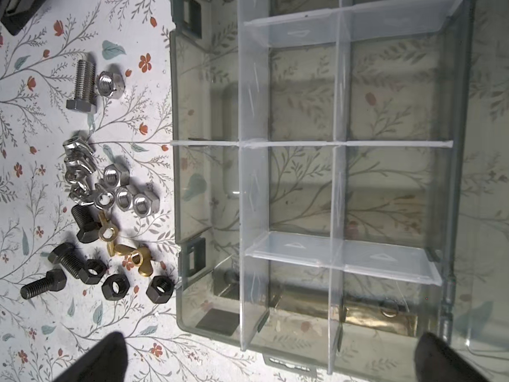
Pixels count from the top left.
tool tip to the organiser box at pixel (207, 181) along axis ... 0.189 m.
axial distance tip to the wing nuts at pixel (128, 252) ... 0.183 m.
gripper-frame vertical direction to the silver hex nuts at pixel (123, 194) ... Down.
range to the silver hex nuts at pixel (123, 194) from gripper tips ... 0.269 m.
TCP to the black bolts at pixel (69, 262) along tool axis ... 0.202 m.
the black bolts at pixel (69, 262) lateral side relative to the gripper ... Left.
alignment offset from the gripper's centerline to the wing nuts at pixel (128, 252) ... 0.149 m to the left, 0.112 m down.
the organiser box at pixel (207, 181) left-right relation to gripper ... Left.
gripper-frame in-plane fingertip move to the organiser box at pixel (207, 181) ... 0.060 m to the left, 0.037 m down.
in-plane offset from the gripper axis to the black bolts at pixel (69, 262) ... 0.231 m to the left, 0.141 m down.
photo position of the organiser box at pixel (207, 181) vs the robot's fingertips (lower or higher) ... Higher.
